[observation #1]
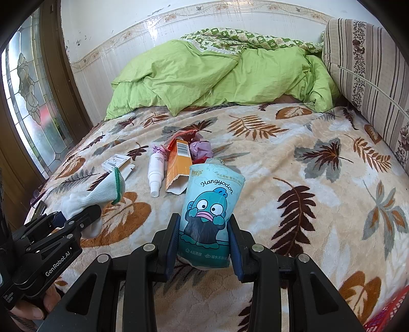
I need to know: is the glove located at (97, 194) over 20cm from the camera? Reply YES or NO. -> NO
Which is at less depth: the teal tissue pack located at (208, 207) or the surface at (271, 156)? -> The teal tissue pack located at (208, 207)
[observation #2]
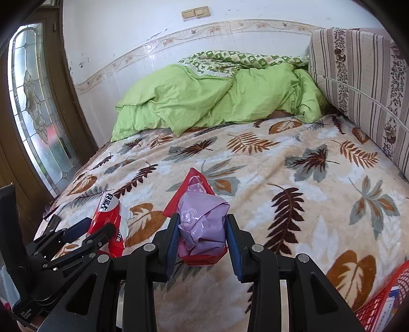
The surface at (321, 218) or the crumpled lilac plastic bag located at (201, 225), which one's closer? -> The crumpled lilac plastic bag located at (201, 225)
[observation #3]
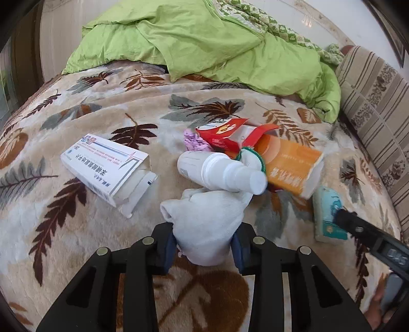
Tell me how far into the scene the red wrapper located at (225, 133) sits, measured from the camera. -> Approximately 16.9cm
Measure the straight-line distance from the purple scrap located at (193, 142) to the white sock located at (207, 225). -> Approximately 10.4cm
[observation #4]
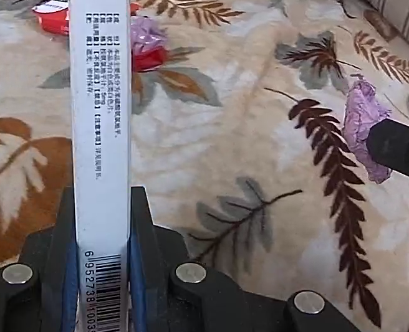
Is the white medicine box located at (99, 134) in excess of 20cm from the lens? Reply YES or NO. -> NO
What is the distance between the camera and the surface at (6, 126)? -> Approximately 23.9cm
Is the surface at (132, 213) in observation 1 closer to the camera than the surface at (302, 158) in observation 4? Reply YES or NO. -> YES
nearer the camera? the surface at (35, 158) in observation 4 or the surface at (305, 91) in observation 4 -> The surface at (35, 158) in observation 4
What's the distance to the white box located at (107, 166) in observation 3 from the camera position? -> Approximately 12.0cm
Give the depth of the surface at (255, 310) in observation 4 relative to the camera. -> Approximately 8.2cm
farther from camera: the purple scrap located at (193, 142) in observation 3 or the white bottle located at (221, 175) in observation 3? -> The purple scrap
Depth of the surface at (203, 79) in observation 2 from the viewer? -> Approximately 60.9cm
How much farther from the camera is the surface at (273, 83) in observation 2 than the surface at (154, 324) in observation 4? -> 44.6cm
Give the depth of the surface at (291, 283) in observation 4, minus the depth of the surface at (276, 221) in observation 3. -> 7.8cm
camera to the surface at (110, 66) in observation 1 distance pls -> Approximately 75.6cm
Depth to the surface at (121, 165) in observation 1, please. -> Approximately 29.4cm
